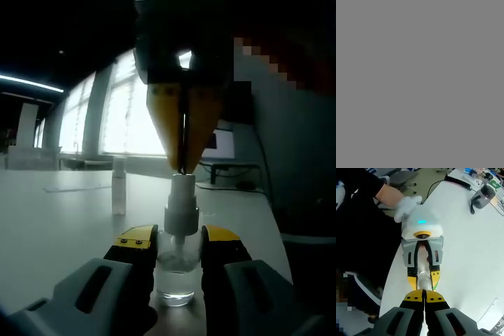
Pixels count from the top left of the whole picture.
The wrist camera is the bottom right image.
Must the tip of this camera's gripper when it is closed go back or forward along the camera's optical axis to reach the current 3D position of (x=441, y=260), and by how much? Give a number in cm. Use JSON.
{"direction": "forward", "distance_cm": 3.3}

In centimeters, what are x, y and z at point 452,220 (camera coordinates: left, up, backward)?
(-11.4, 11.2, -23.1)

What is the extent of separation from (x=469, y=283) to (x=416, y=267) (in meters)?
0.21

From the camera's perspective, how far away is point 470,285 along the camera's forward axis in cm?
21.3

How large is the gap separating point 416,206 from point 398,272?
0.670ft

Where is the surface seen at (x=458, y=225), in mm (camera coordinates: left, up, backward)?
(-137, 97, -228)

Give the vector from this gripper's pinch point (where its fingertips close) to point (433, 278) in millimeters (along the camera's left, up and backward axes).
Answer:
(-6, 0, -31)

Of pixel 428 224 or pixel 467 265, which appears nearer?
pixel 428 224

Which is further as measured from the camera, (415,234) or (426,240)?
(426,240)

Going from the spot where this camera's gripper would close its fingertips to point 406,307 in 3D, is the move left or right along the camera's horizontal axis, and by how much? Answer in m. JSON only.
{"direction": "left", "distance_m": 0.039}

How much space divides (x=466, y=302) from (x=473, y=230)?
30.0cm

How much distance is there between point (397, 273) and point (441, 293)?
0.17m

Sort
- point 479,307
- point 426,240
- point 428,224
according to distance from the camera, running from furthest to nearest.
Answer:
point 479,307
point 426,240
point 428,224

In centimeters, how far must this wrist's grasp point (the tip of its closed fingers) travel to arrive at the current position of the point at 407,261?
7.3

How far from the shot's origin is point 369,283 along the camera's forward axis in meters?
0.28

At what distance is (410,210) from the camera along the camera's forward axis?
0.332ft

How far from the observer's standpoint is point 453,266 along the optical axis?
0.729 ft

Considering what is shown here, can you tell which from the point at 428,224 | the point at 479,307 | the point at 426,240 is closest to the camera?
the point at 428,224

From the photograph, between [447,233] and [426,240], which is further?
[447,233]

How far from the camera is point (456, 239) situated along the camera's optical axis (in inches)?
8.91

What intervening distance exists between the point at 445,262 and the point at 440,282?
6.8 centimetres

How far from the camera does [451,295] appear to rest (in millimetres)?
216

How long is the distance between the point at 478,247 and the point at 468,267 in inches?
3.43

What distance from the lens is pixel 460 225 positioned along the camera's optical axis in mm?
228

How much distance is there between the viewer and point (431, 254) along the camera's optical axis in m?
0.16

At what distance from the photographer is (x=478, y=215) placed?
0.740 feet

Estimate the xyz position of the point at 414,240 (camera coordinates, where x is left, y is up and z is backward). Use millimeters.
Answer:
(12, 25, -157)
